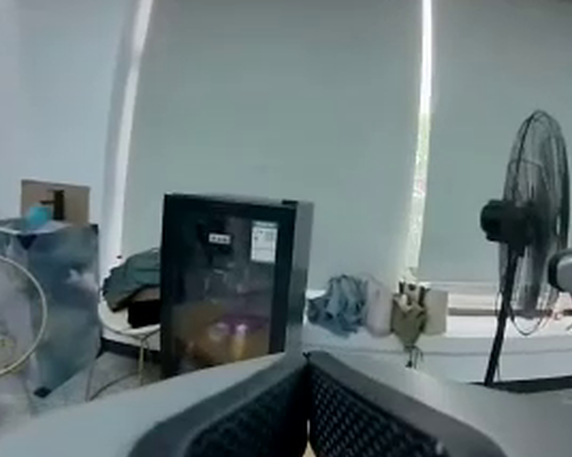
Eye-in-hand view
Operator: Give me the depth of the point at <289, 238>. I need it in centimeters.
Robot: 83.3 centimeters
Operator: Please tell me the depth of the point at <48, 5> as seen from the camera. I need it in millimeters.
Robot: 1625 millimeters
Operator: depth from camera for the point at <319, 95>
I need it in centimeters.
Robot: 173.4 centimeters
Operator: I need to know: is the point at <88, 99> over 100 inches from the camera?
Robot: no
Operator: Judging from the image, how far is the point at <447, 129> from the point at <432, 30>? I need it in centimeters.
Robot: 61.5 centimeters
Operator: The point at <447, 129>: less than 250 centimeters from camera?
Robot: yes
